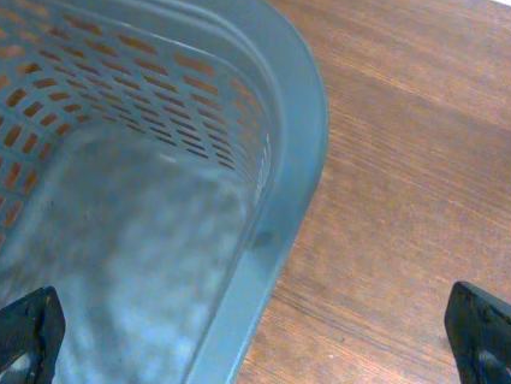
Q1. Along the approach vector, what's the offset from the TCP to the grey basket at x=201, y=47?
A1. About 11.0 cm

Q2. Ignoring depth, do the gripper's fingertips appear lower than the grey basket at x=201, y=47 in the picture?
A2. Yes

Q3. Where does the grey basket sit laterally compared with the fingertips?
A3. Left by 2.4 cm

